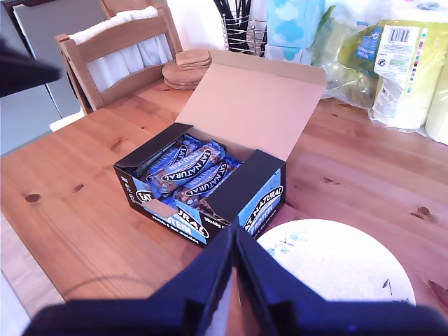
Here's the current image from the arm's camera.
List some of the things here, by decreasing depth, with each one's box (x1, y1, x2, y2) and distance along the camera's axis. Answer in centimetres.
1. brown coaster: [176, 49, 210, 66], 93.8 cm
2. brown coaster: [162, 60, 208, 85], 92.2 cm
3. white cloth: [69, 6, 172, 92], 88.5 cm
4. wire mesh utensil holder: [222, 13, 266, 56], 85.0 cm
5. wooden chair: [56, 5, 182, 114], 80.6 cm
6. blue tissue box: [265, 45, 312, 65], 70.0 cm
7. blue tissue box: [267, 0, 325, 48], 67.5 cm
8. open cardboard snack box: [114, 50, 326, 246], 52.0 cm
9. blue snack bar: [148, 140, 225, 195], 48.4 cm
10. blue snack bar: [174, 155, 241, 207], 48.2 cm
11. white plate: [258, 219, 416, 305], 41.4 cm

